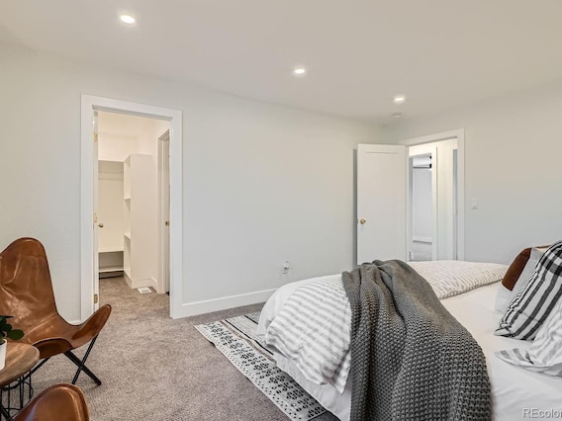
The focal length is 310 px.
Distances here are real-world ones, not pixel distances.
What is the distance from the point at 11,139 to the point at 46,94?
0.49 meters

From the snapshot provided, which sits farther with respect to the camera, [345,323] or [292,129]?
[292,129]

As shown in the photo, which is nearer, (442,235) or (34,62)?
(34,62)

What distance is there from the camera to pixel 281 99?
12.3ft

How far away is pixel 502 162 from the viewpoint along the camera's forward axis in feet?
12.1

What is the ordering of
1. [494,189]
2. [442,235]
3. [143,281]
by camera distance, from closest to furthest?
[494,189]
[143,281]
[442,235]

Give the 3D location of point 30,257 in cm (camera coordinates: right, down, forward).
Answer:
(-179, 34, 214)

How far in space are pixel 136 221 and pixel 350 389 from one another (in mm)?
3828

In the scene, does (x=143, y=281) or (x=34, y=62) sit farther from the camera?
(x=143, y=281)

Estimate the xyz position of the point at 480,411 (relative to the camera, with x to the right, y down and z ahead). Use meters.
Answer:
(0.65, 0.65, 1.03)

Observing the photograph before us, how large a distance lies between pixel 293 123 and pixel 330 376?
3.28 m

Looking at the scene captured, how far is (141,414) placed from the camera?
1.70 metres

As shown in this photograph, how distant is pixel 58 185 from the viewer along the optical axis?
267cm

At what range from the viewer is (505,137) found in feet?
12.0

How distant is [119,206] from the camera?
5543 millimetres

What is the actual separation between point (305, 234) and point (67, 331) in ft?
9.38

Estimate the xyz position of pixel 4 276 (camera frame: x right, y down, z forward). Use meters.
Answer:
(-1.87, 0.44, 2.01)

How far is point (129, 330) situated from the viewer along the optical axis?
2862 millimetres

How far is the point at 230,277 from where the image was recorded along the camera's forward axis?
141 inches

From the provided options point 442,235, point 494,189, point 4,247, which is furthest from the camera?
point 442,235

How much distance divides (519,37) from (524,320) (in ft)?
7.32

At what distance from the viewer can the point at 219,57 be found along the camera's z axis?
2688 millimetres

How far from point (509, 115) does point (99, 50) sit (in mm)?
4280
